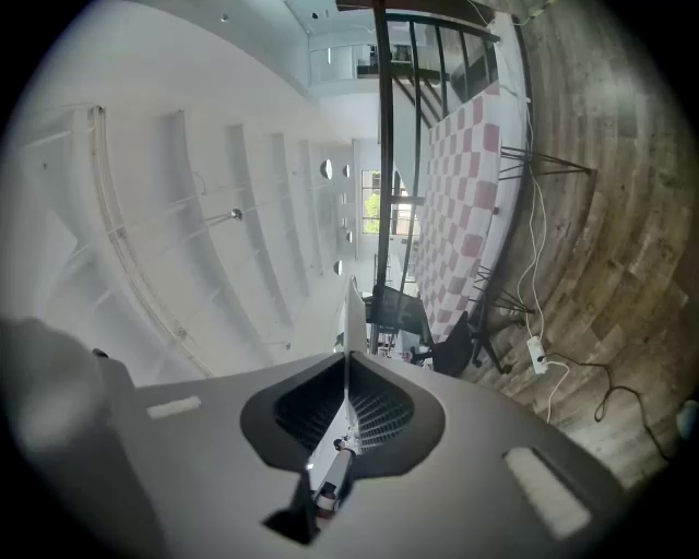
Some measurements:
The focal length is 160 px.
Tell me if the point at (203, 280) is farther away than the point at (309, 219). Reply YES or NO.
NO
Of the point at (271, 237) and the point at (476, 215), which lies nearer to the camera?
the point at (476, 215)
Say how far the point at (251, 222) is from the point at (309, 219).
2.60 meters
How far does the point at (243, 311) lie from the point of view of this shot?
3.23 meters
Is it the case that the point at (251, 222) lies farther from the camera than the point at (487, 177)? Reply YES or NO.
YES
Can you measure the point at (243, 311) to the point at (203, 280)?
1.18 meters
